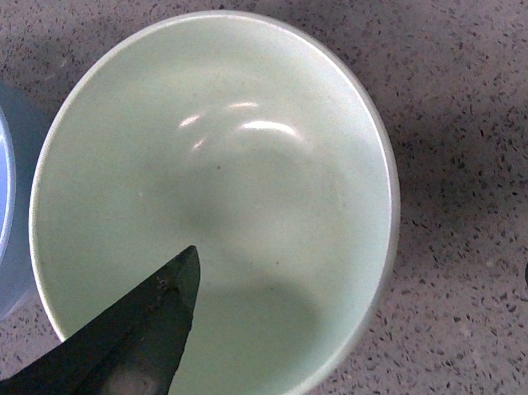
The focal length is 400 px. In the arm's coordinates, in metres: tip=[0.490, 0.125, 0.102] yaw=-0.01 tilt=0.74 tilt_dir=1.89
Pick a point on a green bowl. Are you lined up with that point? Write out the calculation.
Green bowl: pixel (218, 134)
Where the gripper would land if lowered straight down: (362, 253)
Error right in the image ≈ -0.072 m
Error up in the image ≈ 0.049 m
Image right, in the arm's axes = (cos(yaw), sin(yaw)) = (cos(-0.01), sin(-0.01)) = (1.000, -0.010)
Image up, in the arm's axes = (-sin(yaw), cos(yaw)) = (0.010, 1.000)
Move = error right × image right + error up × image up = -0.072 × (1.000, -0.010) + 0.049 × (0.010, 1.000) = (-0.072, 0.050) m
Goal = tip + move = (0.490, 0.125) + (-0.072, 0.050) = (0.418, 0.175) m
Distance to move = √((-0.072)² + 0.050²) = 0.088 m
Lined up (within 0.02 m)? 0.088 ≥ 0.02, so no
